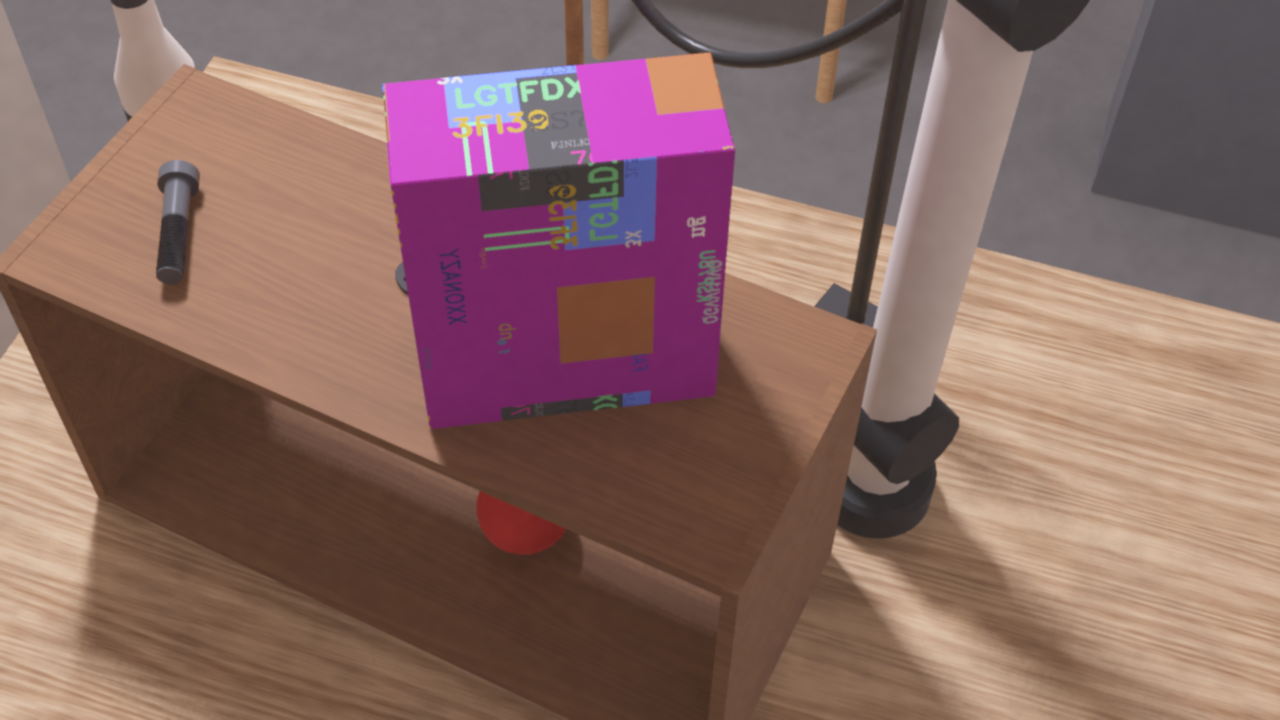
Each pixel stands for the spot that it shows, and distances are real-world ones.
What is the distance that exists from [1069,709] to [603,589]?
0.322 metres

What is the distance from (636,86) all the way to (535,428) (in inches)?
8.54

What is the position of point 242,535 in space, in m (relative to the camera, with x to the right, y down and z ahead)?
(-0.279, 0.123, 1.165)

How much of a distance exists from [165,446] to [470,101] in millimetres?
527

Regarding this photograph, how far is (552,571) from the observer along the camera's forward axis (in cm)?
115.1

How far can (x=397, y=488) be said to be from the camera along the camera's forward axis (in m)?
1.190

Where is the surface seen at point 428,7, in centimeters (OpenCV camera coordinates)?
(-36.1, -60.2, 283.1)

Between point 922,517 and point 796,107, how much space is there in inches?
63.08

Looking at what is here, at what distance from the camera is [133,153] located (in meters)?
1.044

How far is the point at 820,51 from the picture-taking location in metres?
1.068

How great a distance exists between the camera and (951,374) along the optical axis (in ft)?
4.162

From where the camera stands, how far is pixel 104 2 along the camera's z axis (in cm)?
282.9

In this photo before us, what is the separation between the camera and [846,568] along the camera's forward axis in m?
1.166

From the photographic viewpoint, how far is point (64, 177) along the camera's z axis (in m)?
1.705

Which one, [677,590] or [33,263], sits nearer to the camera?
[33,263]

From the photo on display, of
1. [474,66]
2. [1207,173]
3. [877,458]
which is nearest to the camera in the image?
[877,458]

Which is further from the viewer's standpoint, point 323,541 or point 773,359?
point 323,541

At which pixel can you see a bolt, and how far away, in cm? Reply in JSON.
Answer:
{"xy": [175, 217], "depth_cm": 98.8}
